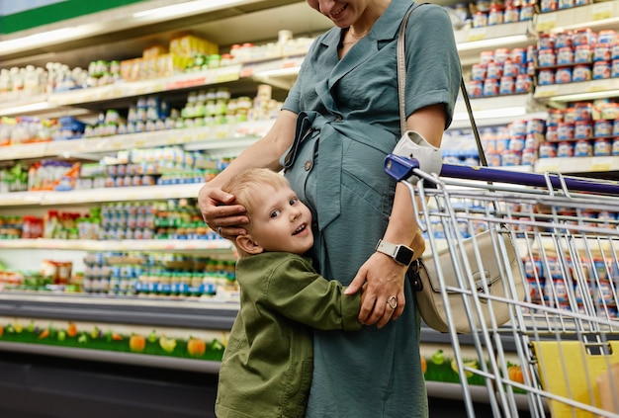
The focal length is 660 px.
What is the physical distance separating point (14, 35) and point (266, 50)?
1904 mm

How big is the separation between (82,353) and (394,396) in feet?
7.23

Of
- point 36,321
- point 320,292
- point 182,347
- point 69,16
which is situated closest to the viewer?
point 320,292

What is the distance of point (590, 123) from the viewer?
296 centimetres

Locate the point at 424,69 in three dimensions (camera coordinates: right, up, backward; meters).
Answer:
(0.22, 0.26, -1.24)

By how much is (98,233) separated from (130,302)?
1.38 m

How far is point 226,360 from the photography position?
1331 millimetres

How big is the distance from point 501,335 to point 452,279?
3.10ft

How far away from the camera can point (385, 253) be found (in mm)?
1173

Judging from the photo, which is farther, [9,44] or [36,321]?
[9,44]

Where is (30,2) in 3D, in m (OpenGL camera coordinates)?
(-1.78, 1.32, -4.20)

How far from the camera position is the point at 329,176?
128 cm

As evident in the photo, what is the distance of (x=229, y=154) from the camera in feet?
14.2

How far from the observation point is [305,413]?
124 cm

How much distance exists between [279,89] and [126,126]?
1097 mm

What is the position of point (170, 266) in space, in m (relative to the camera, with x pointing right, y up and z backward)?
(-0.88, -0.36, -4.19)

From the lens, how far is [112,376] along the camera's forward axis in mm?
2973

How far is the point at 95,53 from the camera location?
4789 millimetres

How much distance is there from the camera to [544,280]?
300 centimetres

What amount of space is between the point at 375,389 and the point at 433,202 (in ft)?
6.80

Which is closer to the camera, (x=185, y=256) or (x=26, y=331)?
(x=26, y=331)

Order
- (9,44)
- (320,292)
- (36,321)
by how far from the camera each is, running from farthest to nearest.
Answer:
1. (9,44)
2. (36,321)
3. (320,292)
